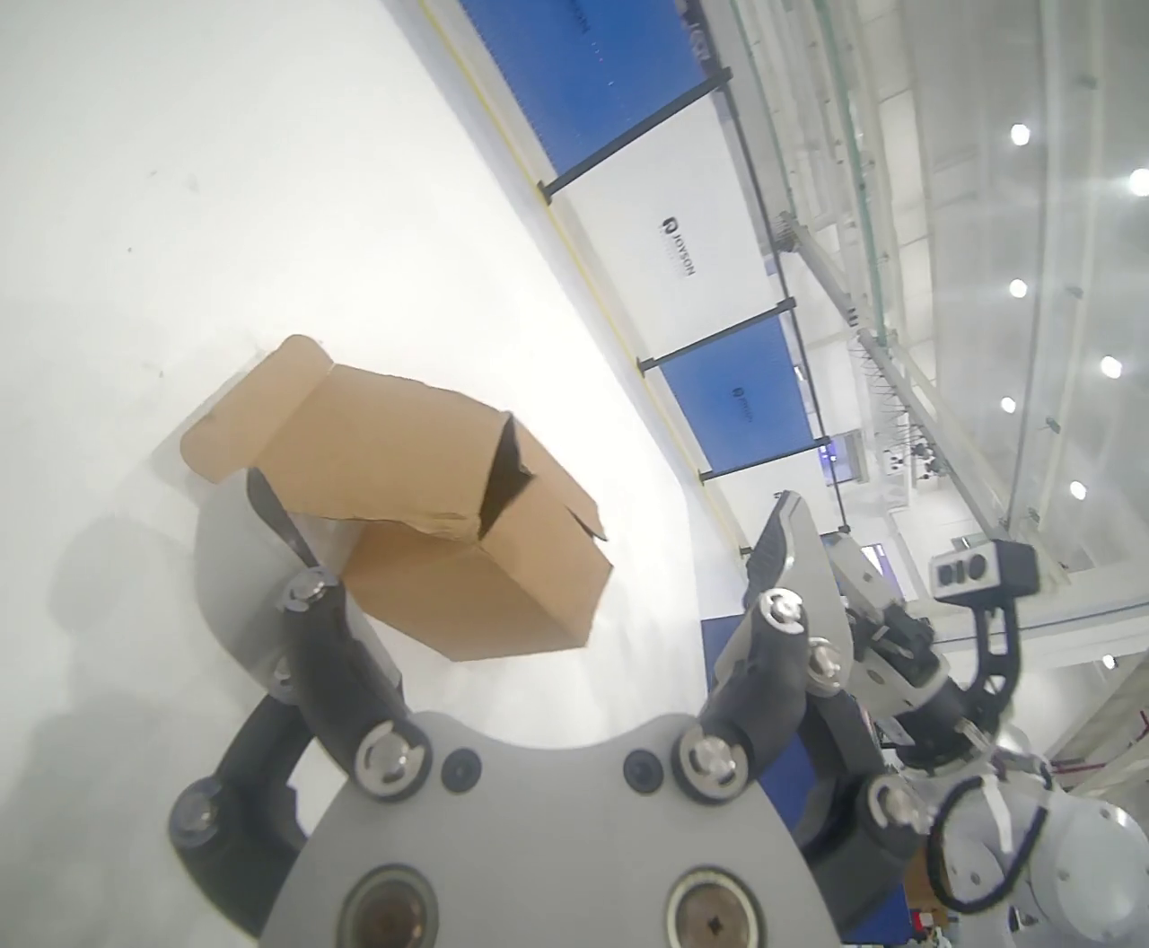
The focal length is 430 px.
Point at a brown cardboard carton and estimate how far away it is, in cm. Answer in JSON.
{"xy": [477, 554], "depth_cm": 15.0}
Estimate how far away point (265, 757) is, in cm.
7.2
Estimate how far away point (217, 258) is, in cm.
18.0
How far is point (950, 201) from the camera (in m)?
4.02
